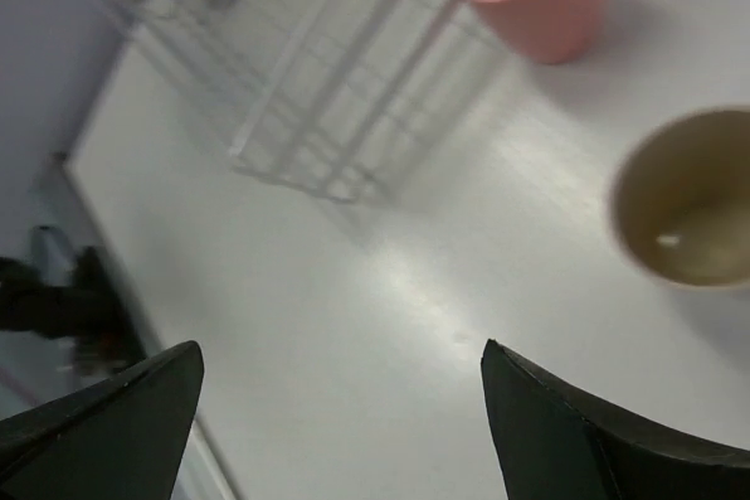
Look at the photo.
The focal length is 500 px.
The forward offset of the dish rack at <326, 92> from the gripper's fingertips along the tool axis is 14.1 inches.
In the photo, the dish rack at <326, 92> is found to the left of the gripper.
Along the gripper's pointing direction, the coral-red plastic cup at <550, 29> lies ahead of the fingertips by 8.9 inches.
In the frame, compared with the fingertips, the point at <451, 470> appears lower.
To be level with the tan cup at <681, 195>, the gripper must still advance 5.5 inches.
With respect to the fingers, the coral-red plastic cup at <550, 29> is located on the right.
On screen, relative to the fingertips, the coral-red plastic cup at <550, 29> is higher.
